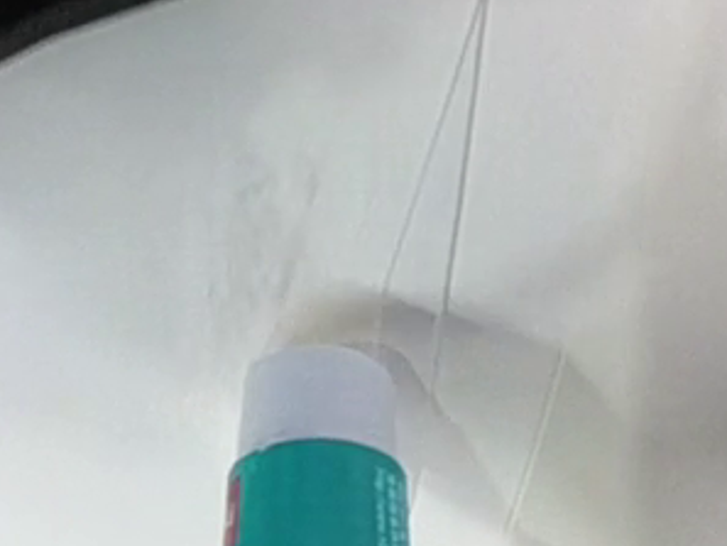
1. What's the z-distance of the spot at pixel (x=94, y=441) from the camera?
Around 13.0cm.
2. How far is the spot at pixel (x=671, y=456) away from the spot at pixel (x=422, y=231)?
Around 5.5cm.
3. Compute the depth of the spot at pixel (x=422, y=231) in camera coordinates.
Around 11.7cm.
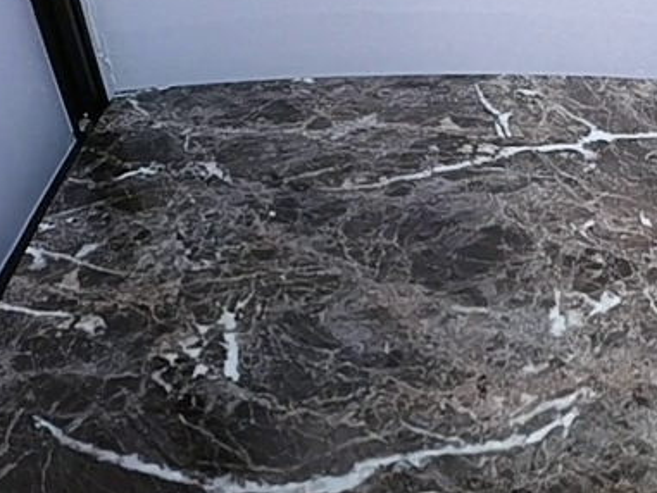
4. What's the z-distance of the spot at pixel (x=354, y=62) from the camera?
Around 46.0cm.
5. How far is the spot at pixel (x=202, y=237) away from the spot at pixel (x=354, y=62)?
Around 22.4cm.
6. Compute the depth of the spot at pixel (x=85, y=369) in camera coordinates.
Around 24.8cm.
